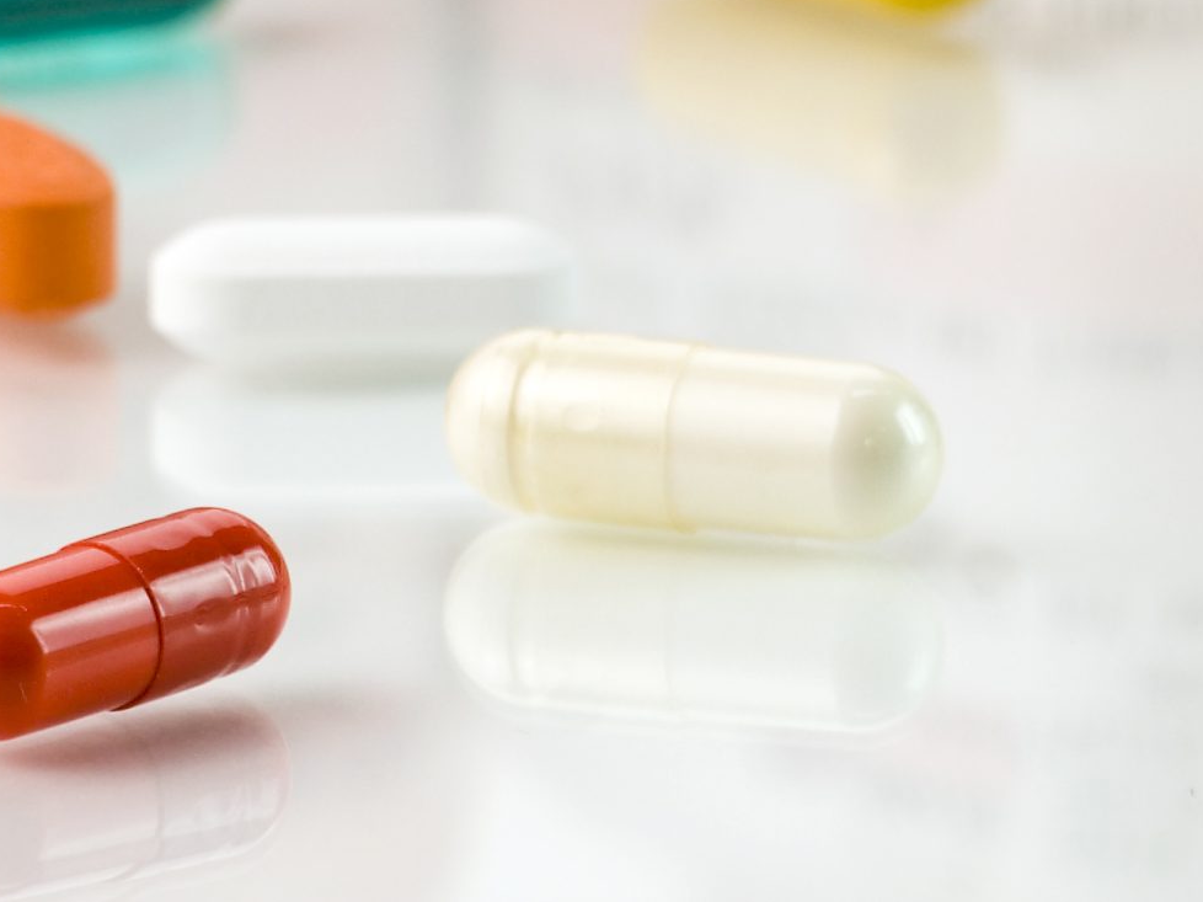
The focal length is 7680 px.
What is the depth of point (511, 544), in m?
0.337
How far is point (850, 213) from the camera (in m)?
0.376
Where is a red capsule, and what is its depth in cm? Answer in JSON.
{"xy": [103, 623], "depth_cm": 31.6}
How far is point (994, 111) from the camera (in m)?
0.391
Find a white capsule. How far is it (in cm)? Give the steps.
Position in the image: (695, 441)
Edge pixels: (449, 415), (934, 459)
Size in pixels = sqrt((934 - 449)^2 + (459 - 415)^2) = 487 px
True size ≈ 2.1 cm
Depth = focal length * true size / size in pixels = 7680 * 2.1 / 487 = 33.1 cm
